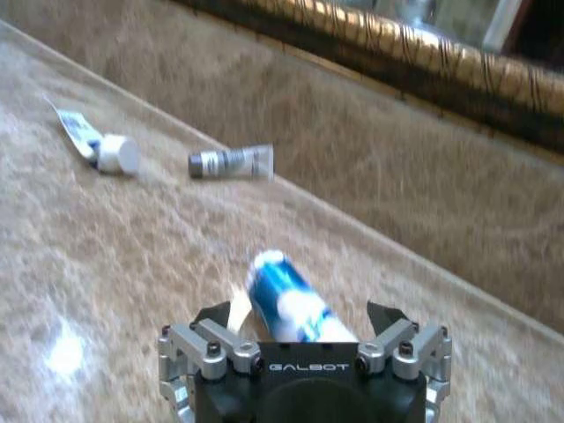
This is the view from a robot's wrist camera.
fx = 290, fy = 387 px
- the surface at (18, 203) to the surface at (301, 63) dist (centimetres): 31
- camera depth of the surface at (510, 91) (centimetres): 26
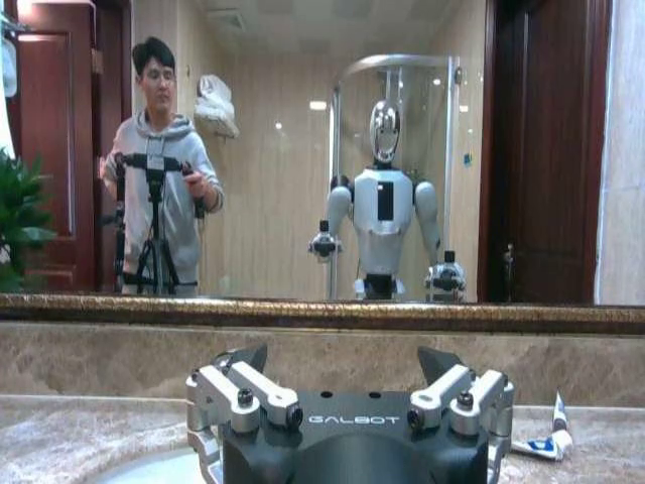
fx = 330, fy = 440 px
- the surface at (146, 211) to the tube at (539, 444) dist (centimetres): 83
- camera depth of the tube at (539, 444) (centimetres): 39
